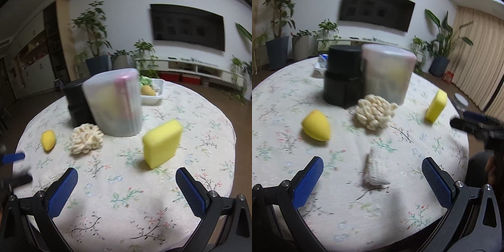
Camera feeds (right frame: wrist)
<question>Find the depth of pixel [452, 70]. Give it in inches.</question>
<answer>95.1 inches</answer>
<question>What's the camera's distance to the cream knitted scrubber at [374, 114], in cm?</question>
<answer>19.1 centimetres</answer>
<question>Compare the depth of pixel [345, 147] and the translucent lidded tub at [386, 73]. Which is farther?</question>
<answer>The translucent lidded tub at [386, 73]</answer>
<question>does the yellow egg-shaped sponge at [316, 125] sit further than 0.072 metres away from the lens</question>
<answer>Yep</answer>
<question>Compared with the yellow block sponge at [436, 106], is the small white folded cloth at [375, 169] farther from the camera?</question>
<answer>Nope</answer>
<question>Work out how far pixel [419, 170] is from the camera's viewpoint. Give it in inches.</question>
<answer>6.7 inches</answer>
